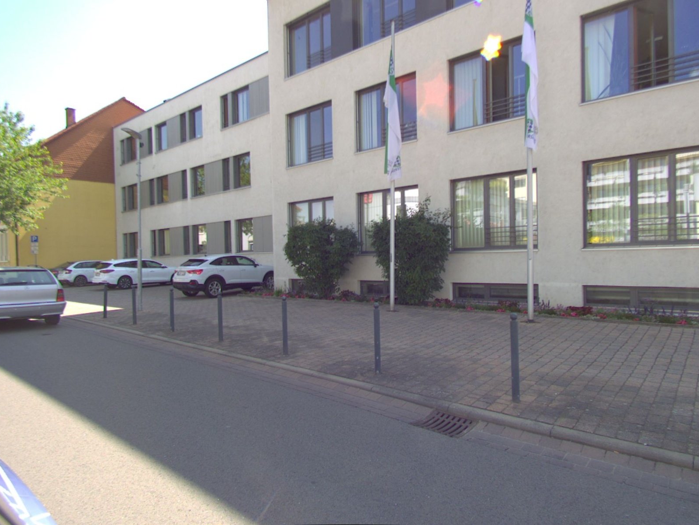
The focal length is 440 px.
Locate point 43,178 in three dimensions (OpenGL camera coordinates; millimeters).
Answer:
(-16942, 4490, -24125)

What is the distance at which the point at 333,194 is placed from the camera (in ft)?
48.8

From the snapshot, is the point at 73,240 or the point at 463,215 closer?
the point at 463,215

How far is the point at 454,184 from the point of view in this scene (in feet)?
40.4

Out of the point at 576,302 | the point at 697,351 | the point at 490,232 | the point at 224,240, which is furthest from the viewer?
the point at 224,240

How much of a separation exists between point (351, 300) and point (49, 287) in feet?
24.5

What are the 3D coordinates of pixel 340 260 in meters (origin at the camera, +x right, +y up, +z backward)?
(-0.26, 0.04, -13.11)

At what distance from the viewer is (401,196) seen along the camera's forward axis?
43.4 ft

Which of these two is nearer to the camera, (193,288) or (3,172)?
(193,288)

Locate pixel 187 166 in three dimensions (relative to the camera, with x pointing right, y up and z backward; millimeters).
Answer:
(-9500, 5452, -25632)

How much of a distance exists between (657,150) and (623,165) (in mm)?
748

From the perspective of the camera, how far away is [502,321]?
28.9ft

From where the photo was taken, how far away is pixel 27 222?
24.4m

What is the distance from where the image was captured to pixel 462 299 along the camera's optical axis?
12057 mm

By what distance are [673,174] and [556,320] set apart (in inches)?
154

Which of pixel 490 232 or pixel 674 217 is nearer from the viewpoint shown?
pixel 674 217

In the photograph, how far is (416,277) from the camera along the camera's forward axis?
1121cm

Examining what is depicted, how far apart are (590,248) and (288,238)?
8.13 metres

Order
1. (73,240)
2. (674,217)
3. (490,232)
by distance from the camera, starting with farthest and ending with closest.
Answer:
(73,240)
(490,232)
(674,217)

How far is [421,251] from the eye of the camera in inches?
448

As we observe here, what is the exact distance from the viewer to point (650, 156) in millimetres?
9574

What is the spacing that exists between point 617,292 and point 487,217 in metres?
3.49

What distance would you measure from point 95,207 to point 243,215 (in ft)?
51.6
